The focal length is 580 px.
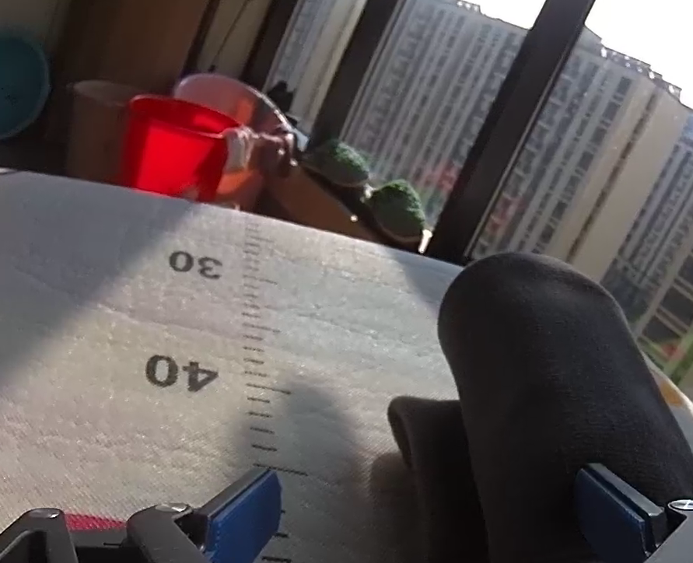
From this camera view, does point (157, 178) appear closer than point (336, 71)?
Yes

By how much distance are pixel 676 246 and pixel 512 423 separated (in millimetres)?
1081

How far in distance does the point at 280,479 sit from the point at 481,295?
100mm

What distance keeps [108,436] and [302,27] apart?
2222mm

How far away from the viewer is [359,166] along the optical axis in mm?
1636

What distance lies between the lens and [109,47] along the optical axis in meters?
1.683

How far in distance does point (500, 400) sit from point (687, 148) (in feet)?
3.642

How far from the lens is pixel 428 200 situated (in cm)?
149.8

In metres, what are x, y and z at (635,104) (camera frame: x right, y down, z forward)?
(0.606, -0.397, 1.108)

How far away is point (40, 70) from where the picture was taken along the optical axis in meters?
1.663

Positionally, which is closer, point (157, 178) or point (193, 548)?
point (193, 548)

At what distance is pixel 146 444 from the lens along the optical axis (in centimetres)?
19.1

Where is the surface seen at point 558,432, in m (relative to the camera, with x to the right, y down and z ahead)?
(0.059, 0.042, 0.152)

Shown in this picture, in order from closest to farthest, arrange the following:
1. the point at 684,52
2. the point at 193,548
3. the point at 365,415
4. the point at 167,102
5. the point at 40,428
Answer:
the point at 193,548 < the point at 40,428 < the point at 365,415 < the point at 684,52 < the point at 167,102

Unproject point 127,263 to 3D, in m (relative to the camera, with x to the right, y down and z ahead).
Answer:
(-0.117, -0.011, 0.296)

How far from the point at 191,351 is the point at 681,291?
3.538 ft

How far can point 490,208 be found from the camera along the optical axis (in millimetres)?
1349

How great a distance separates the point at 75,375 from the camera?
20.8 cm

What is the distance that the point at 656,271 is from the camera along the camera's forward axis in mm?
1078

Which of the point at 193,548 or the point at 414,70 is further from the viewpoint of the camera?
the point at 414,70

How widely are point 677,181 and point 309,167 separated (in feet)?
3.462

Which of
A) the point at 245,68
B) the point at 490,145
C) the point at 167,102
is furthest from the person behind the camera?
the point at 245,68

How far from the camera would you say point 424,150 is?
1.558 meters
